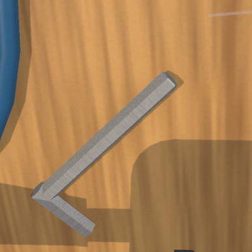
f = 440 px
**Question:** between the spot at <82, 244> and the hex key @ <97, 150> which is further from camera
[A] the hex key @ <97, 150>
[B] the spot at <82, 244>
**Answer:** B

**Question:** Measure the hex key @ <97, 150> to the spot at <237, 209>, straight line.
[A] 19.3 inches
[B] 4.1 inches
[C] 8.8 inches
[D] 1.9 inches
**Answer:** D

**Question:** Need depth of the spot at <251, 5> from the camera.
[A] 11.8 inches
[B] 7.1 inches
[C] 4.2 inches
**Answer:** C

**Question:** Say the depth of the spot at <237, 209>.
[A] 8.8 inches
[B] 5.3 inches
**Answer:** B

**Question:** Need depth of the spot at <102, 18> from the camera.
[A] 1.2 inches
[B] 1.8 inches
[C] 2.8 inches
[D] 4.3 inches
**Answer:** D

**Question:** Looking at this photo, what's the depth of the spot at <109, 129>?
[A] 1.2 inches
[B] 9.1 inches
[C] 4.6 inches
[D] 2.3 inches
**Answer:** C

**Question:** Give the depth of the spot at <148, 80> relative to the camera.
[A] 1.3 inches
[B] 2.4 inches
[C] 4.6 inches
[D] 8.5 inches
**Answer:** C

